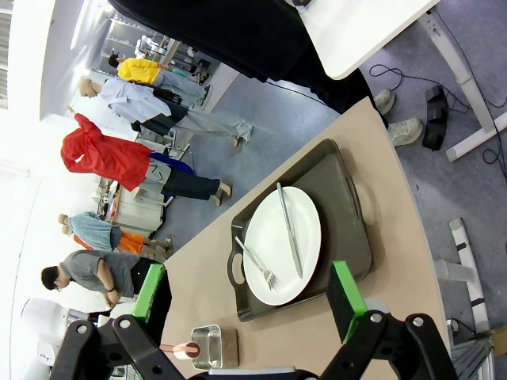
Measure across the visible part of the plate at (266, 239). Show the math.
Real size ≈ 25.4 cm
Edge pixels: (276, 304), (288, 187)
Apparent size = sqrt((288 - 276)^2 + (304 - 187)^2) = 118 px
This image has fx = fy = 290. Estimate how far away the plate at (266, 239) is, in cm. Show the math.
Distance = focal length * real size / apparent size = 290 * 25.4 / 118 = 62.4 cm
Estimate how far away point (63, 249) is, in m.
4.203
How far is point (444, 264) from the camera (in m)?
0.783
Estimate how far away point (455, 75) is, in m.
0.698
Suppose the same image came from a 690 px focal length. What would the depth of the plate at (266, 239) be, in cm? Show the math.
Distance = focal length * real size / apparent size = 690 * 25.4 / 118 = 148.5 cm
